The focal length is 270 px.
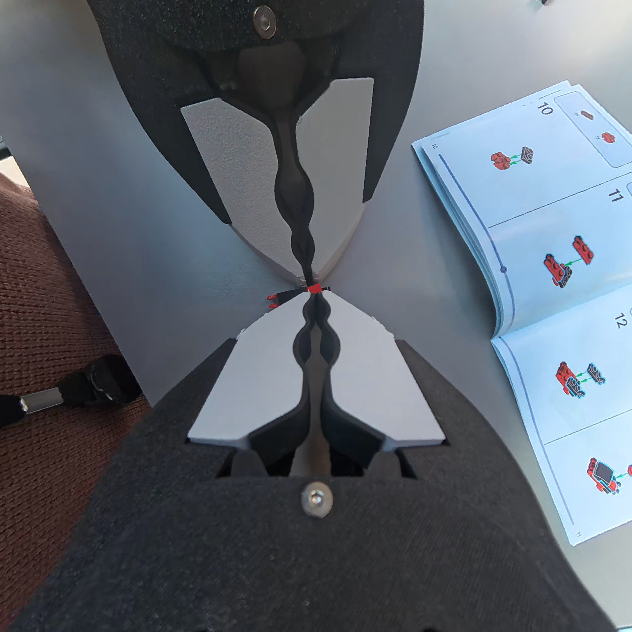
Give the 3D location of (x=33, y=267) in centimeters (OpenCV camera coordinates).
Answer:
(-14.6, -2.5, 13.7)

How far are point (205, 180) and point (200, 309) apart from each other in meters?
0.079

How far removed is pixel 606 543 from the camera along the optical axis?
6.39 inches

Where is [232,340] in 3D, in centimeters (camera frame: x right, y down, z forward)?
(-3.0, 0.9, 9.4)

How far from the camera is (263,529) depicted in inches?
1.79

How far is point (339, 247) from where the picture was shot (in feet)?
0.420

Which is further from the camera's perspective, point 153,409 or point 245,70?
point 245,70

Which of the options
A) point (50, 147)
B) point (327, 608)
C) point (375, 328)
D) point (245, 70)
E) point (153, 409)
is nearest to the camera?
point (327, 608)

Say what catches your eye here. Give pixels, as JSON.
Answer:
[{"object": "assembly", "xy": [278, 297]}]

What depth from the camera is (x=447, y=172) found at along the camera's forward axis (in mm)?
148

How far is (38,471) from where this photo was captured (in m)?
0.114

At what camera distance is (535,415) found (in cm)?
16.0

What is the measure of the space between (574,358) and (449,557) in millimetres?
177

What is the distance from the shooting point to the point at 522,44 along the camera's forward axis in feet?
0.521

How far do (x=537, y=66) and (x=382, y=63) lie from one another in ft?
0.506

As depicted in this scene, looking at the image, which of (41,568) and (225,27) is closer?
(225,27)

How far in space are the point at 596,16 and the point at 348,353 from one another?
0.849 feet

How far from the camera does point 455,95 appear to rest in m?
0.159
